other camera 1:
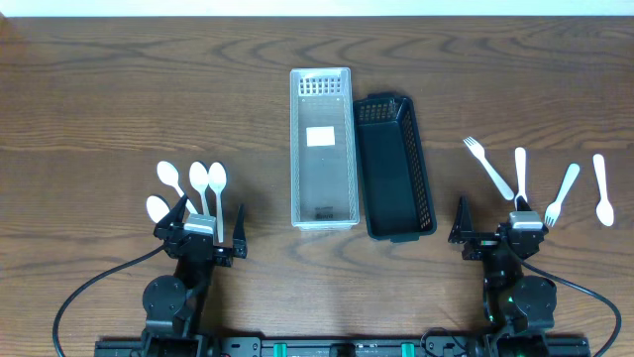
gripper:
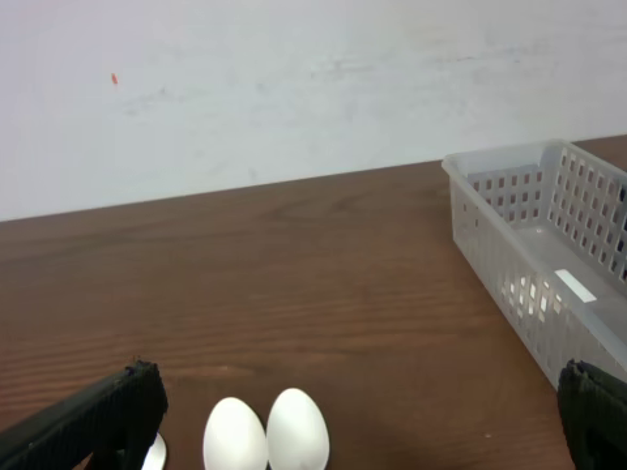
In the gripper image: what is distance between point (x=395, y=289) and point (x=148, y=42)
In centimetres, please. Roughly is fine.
approx. 41 cm
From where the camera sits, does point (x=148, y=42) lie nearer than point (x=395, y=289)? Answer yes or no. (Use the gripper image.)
no
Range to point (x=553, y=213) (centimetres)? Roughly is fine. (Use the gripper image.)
approx. 40 cm
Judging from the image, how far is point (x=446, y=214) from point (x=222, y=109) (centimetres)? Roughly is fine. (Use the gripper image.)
approx. 31 cm
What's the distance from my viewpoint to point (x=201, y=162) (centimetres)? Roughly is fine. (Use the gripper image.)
approx. 60 cm
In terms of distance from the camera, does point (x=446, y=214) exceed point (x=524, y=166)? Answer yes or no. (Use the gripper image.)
yes
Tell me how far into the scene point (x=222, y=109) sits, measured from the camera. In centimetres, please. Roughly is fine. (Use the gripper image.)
approx. 56 cm
